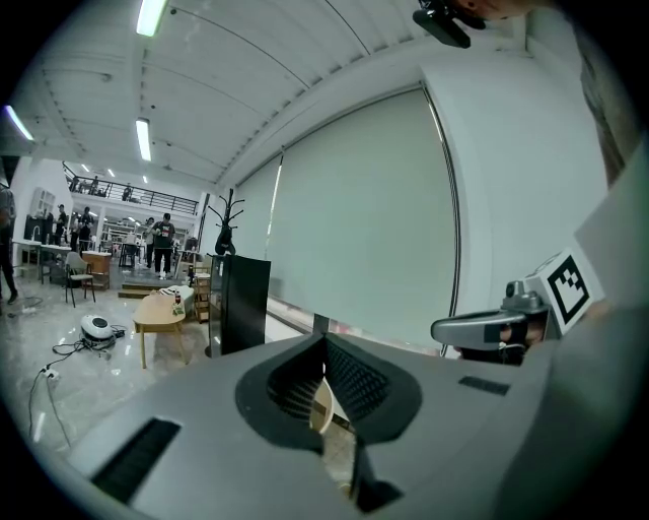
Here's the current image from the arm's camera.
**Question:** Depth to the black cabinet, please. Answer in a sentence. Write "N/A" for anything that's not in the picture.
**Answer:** From where the picture was taken, the black cabinet is about 110.0 centimeters away.

